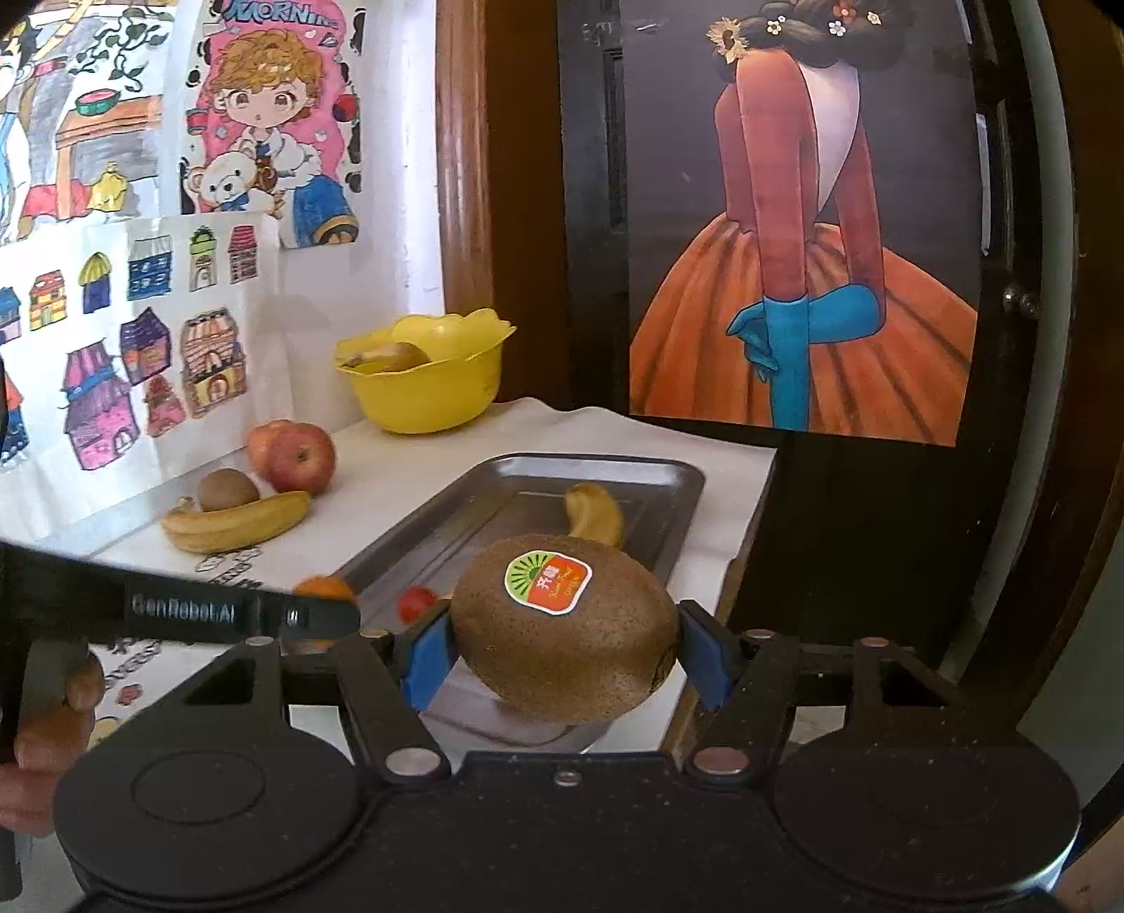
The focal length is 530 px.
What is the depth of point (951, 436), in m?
0.749
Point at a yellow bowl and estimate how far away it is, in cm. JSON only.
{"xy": [442, 394], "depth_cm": 54.7}
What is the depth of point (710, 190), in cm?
70.8
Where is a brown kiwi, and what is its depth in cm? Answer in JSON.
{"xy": [591, 664], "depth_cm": 11.2}
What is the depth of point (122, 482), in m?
0.369
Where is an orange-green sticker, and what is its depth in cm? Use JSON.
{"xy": [548, 581], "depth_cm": 12.0}
